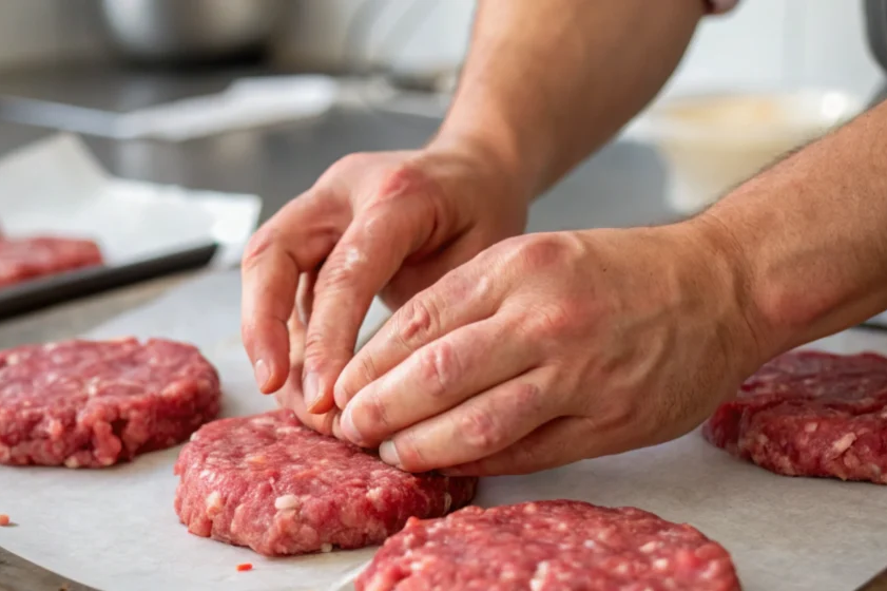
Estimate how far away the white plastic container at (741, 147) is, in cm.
105.3
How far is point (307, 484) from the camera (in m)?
0.604
